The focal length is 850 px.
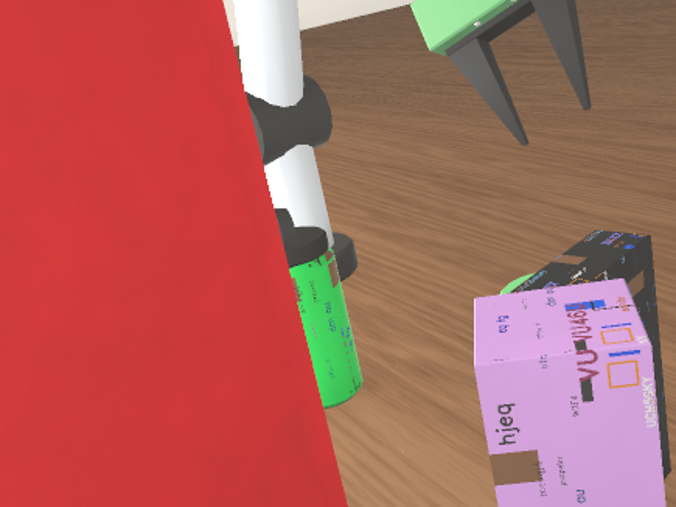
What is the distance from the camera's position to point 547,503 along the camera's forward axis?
34.6 centimetres

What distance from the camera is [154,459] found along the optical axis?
1.236 feet

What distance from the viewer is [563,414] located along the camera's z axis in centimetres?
33.0

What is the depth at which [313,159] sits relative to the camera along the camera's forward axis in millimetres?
971

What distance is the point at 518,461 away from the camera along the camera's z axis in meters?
0.34

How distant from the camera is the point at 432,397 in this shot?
0.70m

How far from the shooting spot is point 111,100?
34.7cm
